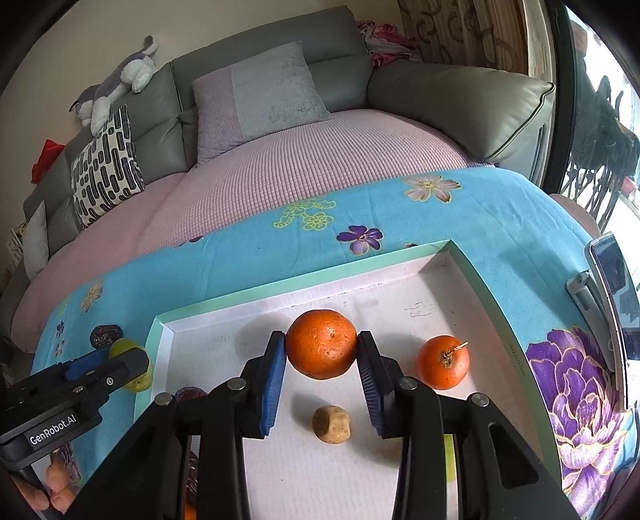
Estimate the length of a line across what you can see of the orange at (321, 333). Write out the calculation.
True size ≈ 3.4 cm
Endpoints: (321, 309), (321, 379)
Size in the image = 379 - 309 = 70 px
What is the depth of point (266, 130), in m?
0.57
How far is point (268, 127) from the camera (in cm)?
56.8
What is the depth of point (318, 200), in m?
0.32
